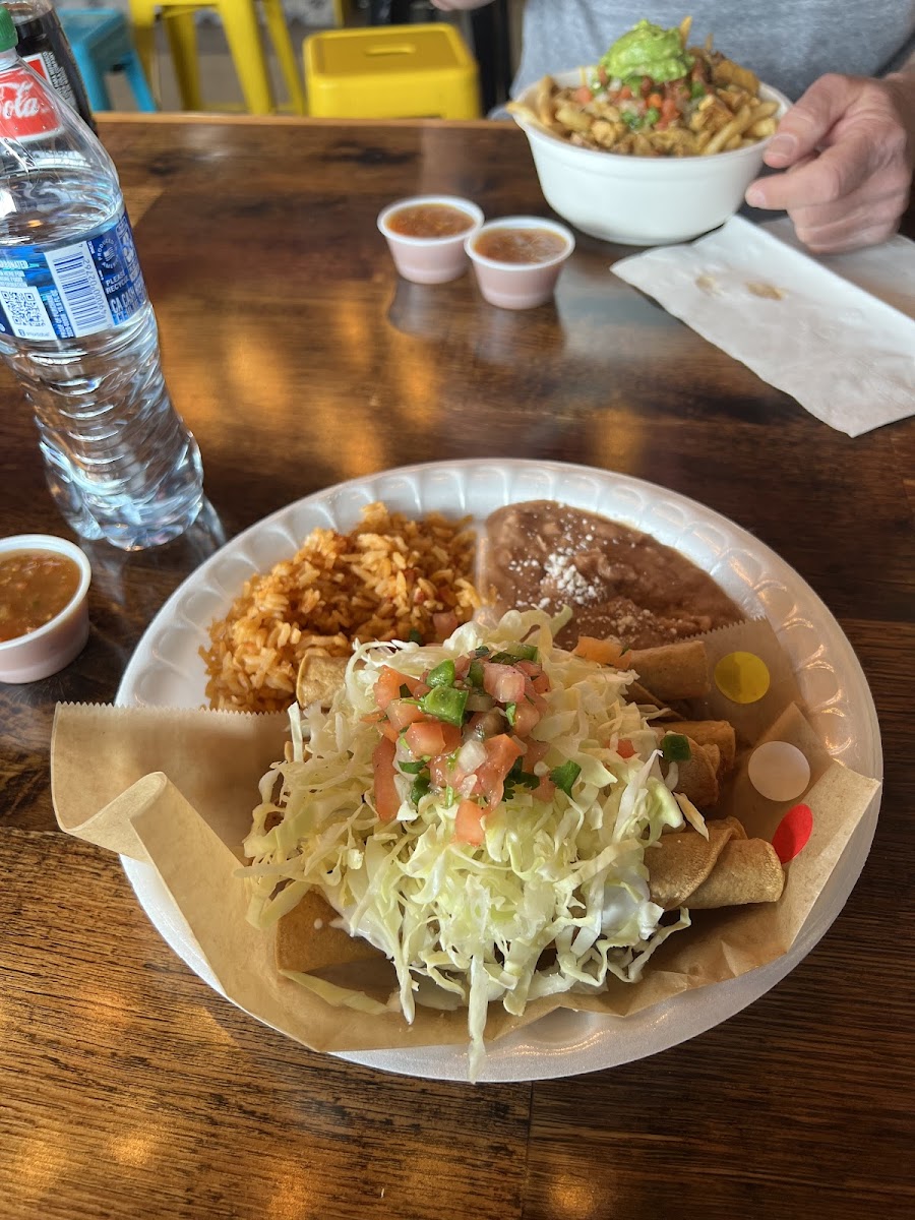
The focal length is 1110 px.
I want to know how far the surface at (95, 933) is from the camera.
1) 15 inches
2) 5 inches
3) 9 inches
1
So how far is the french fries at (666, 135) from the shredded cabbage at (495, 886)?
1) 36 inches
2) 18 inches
2
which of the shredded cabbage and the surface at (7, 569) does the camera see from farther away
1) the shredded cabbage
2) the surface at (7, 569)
2
